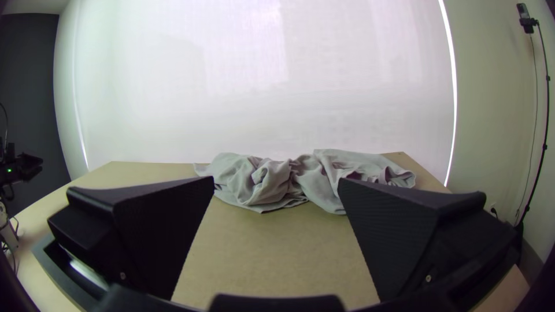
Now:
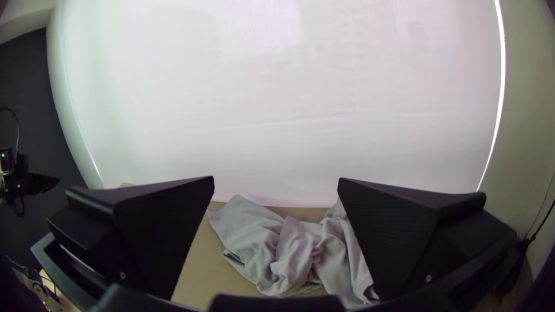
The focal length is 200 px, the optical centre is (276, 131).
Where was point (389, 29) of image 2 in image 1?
[344, 16]
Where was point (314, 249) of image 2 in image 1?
[292, 161]
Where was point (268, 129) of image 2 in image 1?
[254, 89]
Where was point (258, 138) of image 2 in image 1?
[246, 97]
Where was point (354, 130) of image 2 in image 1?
[322, 88]
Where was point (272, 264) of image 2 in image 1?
[253, 173]
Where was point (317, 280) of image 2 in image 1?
[298, 188]
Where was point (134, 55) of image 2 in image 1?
[152, 34]
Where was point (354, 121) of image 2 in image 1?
[322, 80]
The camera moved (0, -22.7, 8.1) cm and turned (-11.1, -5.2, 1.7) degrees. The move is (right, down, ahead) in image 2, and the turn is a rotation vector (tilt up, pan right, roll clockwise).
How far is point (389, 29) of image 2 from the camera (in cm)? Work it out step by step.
Match in image 1: (344, 16)
Lens distortion: too large to triangulate
Depth by eye ≈ 31.5 cm
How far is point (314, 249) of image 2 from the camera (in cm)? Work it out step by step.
Match in image 1: (292, 161)
Lens distortion: too large to triangulate
Depth by eye ≈ 30.2 cm
